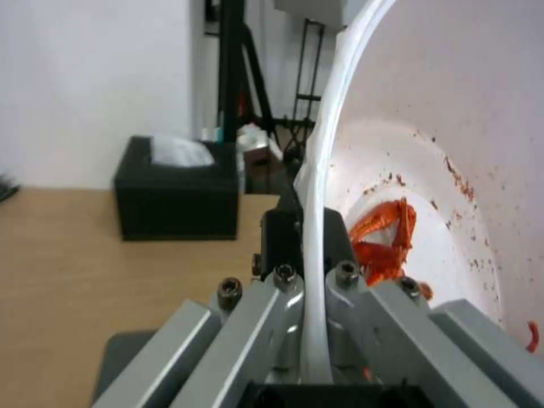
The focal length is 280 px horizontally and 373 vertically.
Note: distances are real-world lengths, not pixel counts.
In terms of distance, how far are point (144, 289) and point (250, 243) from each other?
0.621ft

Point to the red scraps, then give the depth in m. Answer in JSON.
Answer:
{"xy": [383, 256], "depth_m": 0.201}

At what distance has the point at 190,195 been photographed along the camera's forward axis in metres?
0.455

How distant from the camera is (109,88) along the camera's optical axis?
1.562 ft

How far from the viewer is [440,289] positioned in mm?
207

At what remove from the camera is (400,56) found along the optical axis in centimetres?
18.0

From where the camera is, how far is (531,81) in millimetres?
180

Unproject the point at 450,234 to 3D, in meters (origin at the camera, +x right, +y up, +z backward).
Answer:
(0.142, -0.017, -0.216)

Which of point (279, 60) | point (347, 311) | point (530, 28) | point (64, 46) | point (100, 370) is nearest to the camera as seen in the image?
point (347, 311)

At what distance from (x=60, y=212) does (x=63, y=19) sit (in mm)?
249

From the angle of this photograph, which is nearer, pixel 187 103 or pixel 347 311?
pixel 347 311

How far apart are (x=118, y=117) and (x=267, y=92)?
2.463m

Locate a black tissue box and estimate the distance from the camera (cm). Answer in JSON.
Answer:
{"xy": [176, 193], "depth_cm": 44.7}

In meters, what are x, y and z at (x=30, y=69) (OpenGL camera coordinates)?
(-0.394, 0.167, -0.444)

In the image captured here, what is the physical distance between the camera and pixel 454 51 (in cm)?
18.4

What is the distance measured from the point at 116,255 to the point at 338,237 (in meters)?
0.446

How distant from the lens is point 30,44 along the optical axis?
430mm

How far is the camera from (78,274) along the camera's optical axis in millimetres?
421

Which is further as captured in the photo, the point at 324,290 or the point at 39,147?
the point at 39,147
